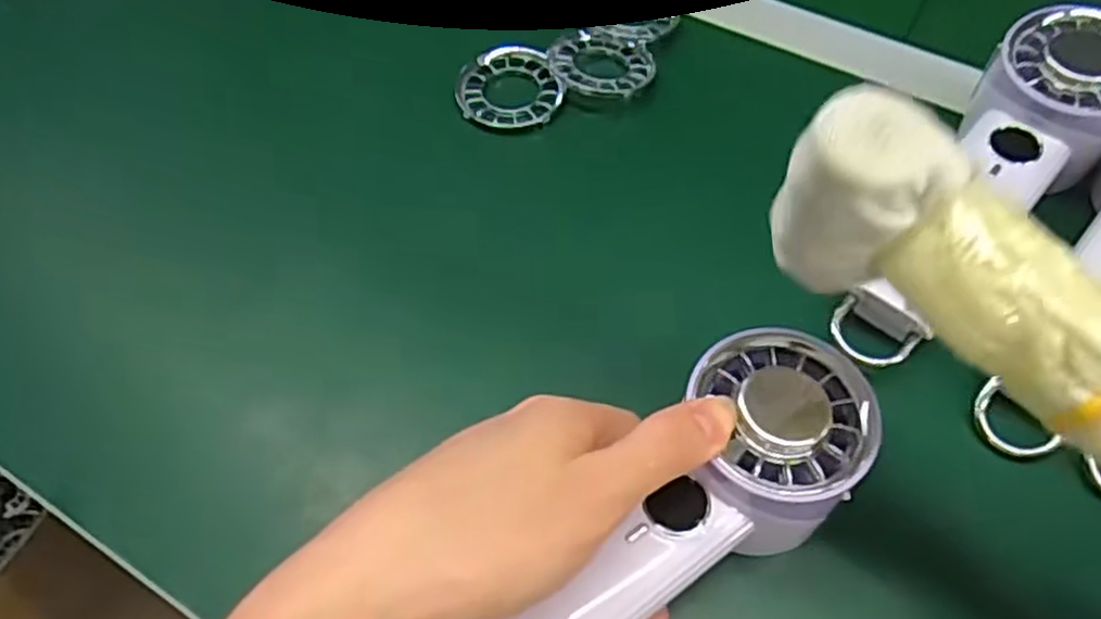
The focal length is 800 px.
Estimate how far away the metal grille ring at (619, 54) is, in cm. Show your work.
Edge pixels: (547, 60), (656, 73)
Physical span ~ 6.0 cm
Span in the image = sqrt((656 - 547)**2 + (73 - 60)**2) = 110 px
Depth = focal length * physical span / span in the image = 800 * 6.0 / 110 = 43.6 cm
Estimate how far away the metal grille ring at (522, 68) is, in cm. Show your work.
Edge pixels: (455, 88), (565, 88)
Physical span ~ 5.9 cm
Span in the image = 565 - 455 = 110 px
Depth = focal length * physical span / span in the image = 800 * 5.9 / 110 = 42.9 cm
